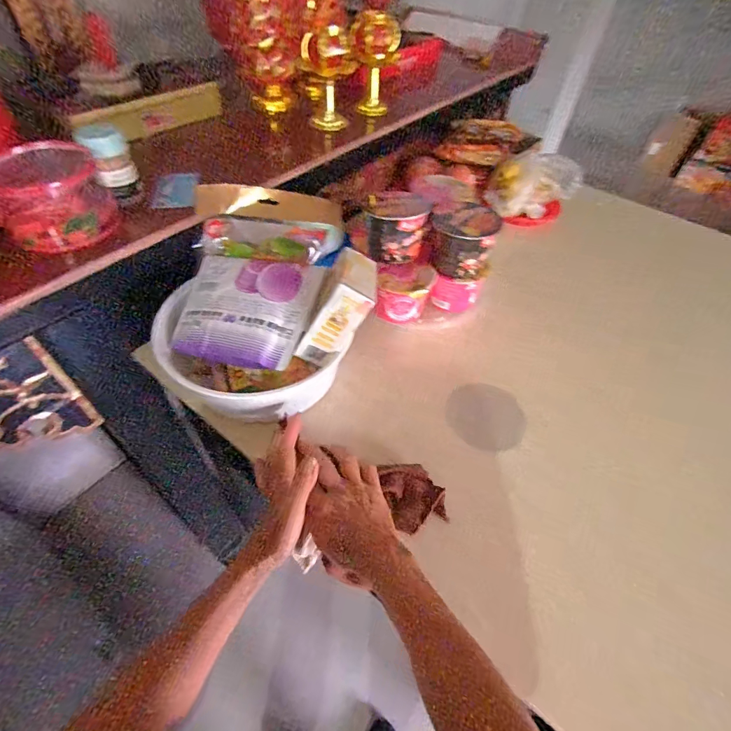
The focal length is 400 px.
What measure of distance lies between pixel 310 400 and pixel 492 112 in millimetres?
1046

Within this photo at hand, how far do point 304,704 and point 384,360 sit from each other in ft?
3.431

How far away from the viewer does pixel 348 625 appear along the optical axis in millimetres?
1165

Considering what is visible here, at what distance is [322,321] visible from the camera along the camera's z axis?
44.2 cm

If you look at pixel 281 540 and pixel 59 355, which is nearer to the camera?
pixel 281 540

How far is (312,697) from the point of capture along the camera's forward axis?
3.532 ft

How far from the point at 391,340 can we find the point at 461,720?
411 mm

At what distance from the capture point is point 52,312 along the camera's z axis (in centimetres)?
46.7

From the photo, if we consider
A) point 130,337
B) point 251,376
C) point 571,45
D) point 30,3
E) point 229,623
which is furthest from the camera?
point 571,45

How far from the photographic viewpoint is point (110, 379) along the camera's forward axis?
0.590m

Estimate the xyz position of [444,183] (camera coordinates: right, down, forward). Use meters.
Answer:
(0.128, -0.293, 0.646)

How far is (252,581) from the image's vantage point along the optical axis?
36.3 cm

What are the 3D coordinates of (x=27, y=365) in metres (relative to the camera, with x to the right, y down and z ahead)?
(-0.411, 0.000, 0.490)

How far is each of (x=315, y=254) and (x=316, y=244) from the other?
14 millimetres

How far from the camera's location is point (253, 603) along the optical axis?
1.183 m

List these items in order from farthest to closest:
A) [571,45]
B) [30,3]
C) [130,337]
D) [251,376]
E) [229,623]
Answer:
1. [571,45]
2. [30,3]
3. [130,337]
4. [251,376]
5. [229,623]

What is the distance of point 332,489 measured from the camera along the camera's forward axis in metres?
0.419

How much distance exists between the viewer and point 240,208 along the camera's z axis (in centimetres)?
54.2

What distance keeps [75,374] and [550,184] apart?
911 mm

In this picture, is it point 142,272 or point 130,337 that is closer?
point 142,272

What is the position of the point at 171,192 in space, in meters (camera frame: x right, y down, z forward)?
(-0.268, -0.239, 0.558)

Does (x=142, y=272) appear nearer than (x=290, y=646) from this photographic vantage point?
Yes

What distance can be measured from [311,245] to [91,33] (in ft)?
2.340
